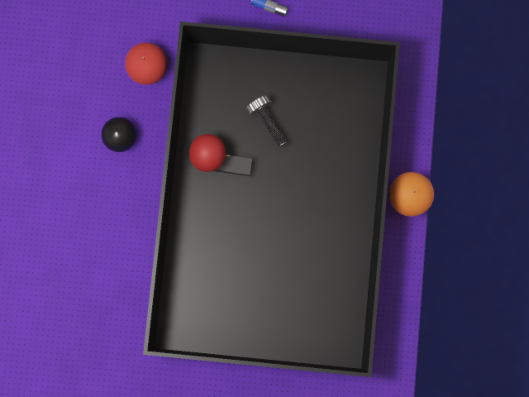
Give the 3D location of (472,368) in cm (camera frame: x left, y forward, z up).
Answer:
(-57.2, 268.1, -46.8)

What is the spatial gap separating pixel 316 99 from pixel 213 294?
421mm

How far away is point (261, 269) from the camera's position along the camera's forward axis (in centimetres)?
183.3

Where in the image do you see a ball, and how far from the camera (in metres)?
(119,134), 1.797 metres

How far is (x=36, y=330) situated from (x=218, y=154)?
477mm

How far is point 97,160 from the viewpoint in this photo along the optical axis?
185.8 cm

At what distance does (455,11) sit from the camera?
2.789 metres

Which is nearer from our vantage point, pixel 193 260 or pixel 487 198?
pixel 193 260

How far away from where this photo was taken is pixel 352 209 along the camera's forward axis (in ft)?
6.053

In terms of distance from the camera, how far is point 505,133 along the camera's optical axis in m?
2.751

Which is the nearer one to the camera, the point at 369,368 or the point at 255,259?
the point at 369,368

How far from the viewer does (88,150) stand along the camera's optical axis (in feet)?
6.104

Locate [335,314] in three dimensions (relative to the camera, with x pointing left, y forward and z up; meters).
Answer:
(-0.132, 1.824, -0.218)

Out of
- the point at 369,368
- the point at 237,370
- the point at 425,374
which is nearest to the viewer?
the point at 369,368

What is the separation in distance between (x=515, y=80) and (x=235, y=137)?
3.968ft

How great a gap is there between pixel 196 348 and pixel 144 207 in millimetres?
284

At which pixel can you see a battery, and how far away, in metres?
[271,7], 1.870 metres

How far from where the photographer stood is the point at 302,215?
1.844 m

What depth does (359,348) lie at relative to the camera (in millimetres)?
1817
